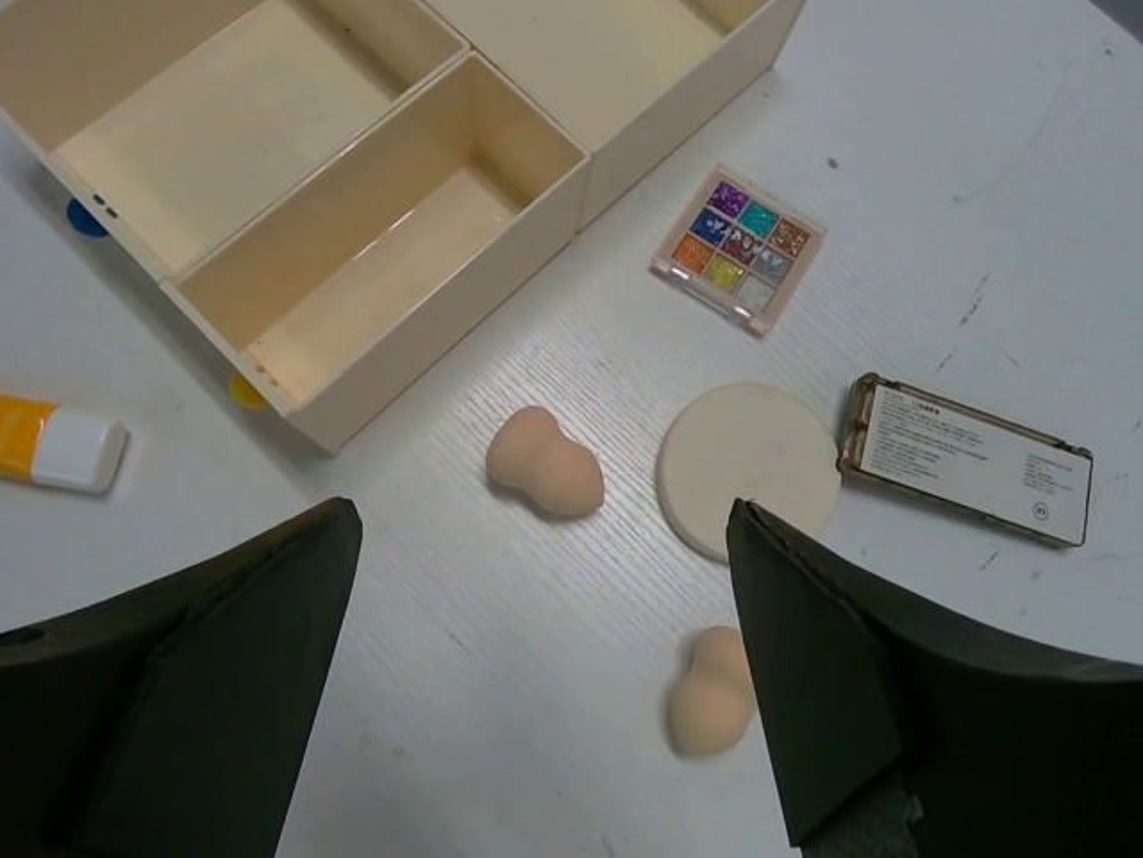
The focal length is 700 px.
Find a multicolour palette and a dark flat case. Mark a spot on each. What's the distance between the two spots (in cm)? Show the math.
Multicolour palette: pixel (738, 251), depth ~ 36.9 cm
Dark flat case: pixel (968, 458), depth ~ 33.9 cm
Offset in the image plane ~ 15.1 cm
Depth offset = 36.9 - 33.9 = 3.0 cm
Straight-line distance = sqrt(offset in the image plane**2 + depth offset**2) = sqrt(15.1**2 + 3.0**2) = 15.4 cm
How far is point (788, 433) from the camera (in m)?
0.340
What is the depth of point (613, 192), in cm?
35.9
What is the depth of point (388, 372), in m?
0.304
